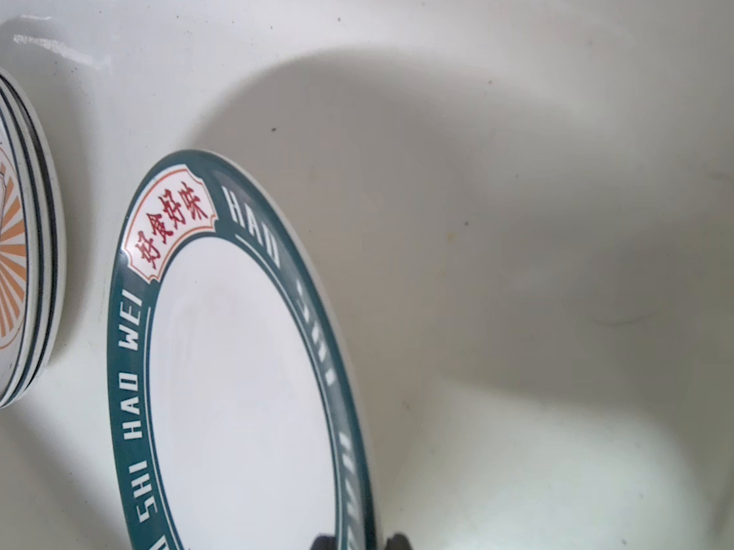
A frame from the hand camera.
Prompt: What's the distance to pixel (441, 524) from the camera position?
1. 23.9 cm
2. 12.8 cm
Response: 2

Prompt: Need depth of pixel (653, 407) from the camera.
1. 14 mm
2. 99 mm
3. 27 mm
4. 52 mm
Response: 2

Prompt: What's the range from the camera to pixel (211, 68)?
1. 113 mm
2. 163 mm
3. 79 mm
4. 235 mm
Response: 2

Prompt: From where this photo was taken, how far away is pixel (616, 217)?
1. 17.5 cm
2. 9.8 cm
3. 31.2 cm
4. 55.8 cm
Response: 2

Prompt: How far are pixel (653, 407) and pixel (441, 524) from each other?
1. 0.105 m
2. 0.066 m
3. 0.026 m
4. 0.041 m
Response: 2

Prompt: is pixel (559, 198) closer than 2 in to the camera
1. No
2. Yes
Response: 1

